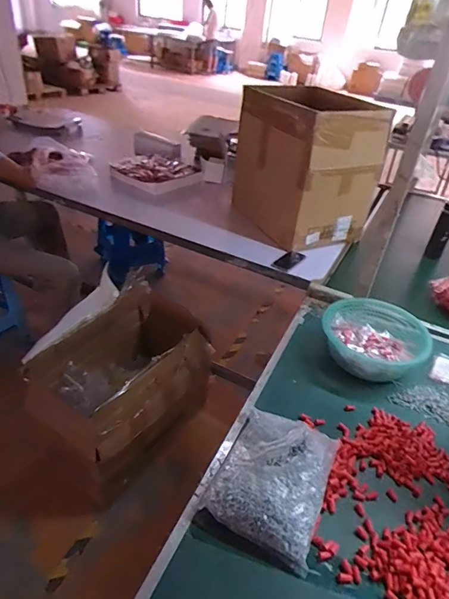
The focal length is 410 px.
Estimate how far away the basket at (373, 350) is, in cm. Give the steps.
Endpoints: (326, 340), (432, 340)
Physical span ≈ 29.8 cm
Apparent span = 432 − 326 = 106 px
Distance from the camera = focal length × physical span ÷ apparent span = 410 × 29.8 ÷ 106 = 115.3 cm
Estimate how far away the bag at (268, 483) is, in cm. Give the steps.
Endpoints: (313, 429), (249, 543)
Physical span ≈ 25.2 cm
Apparent span = √((313 − 249)² + (543 − 429)²) = 131 px
Distance from the camera = focal length × physical span ÷ apparent span = 410 × 25.2 ÷ 131 = 78.9 cm
